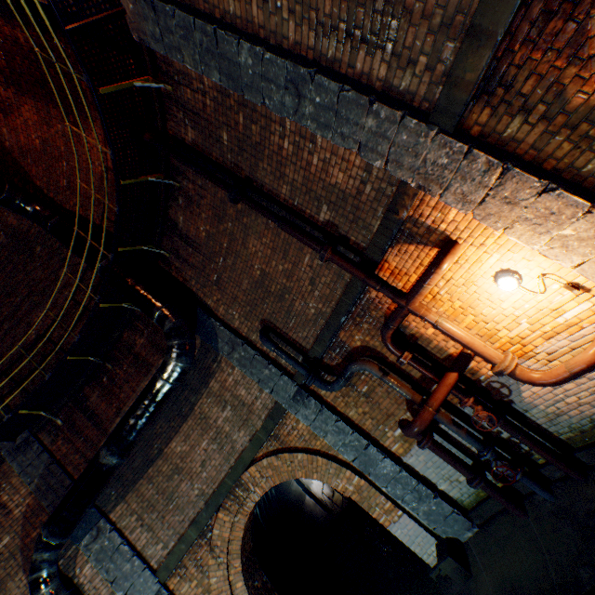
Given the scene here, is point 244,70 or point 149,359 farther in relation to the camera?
point 149,359

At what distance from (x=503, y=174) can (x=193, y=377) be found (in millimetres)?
7577

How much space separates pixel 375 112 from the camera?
10.6 feet

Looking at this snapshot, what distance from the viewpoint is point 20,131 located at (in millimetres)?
7309

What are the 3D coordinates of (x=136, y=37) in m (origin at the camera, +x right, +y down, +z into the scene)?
(-2.56, -4.13, 4.73)

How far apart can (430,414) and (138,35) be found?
7.43 m

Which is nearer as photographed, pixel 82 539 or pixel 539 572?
pixel 539 572

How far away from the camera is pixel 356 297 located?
5.30 metres

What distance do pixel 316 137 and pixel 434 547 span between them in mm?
7922

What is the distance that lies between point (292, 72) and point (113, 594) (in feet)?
34.5

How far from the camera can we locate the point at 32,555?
674 cm

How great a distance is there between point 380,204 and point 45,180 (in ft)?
29.1

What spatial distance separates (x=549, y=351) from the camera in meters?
4.03

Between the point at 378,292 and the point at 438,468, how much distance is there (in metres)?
3.79

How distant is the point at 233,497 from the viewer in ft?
23.3

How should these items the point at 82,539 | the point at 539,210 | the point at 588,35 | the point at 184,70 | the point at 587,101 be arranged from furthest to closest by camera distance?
1. the point at 82,539
2. the point at 184,70
3. the point at 539,210
4. the point at 587,101
5. the point at 588,35

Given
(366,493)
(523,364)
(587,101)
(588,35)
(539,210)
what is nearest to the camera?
(588,35)

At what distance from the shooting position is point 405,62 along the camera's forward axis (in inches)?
114

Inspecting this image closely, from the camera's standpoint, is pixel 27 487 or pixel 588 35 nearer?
pixel 588 35

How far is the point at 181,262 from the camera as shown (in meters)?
7.52

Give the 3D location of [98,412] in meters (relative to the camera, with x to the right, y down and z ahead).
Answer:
(-5.44, 3.13, 8.12)

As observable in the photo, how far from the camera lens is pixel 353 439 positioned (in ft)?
20.6

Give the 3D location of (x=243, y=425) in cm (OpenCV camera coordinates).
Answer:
(-135, 318, 739)
